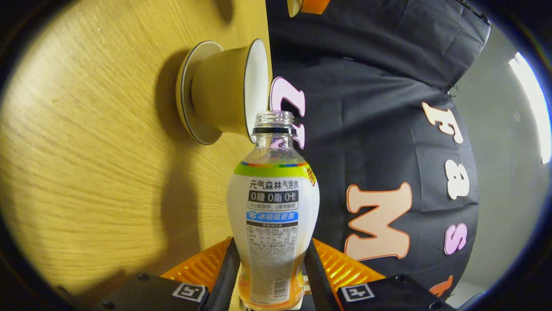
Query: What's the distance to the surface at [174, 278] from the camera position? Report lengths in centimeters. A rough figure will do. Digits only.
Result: 8
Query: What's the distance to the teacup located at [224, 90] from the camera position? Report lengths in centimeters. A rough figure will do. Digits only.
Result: 10
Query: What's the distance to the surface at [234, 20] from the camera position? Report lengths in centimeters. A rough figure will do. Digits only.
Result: 19
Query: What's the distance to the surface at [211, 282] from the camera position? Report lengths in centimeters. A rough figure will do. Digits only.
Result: 8
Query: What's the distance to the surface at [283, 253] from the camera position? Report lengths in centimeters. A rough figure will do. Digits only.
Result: 11
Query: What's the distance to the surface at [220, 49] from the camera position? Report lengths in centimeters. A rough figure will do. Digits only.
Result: 13
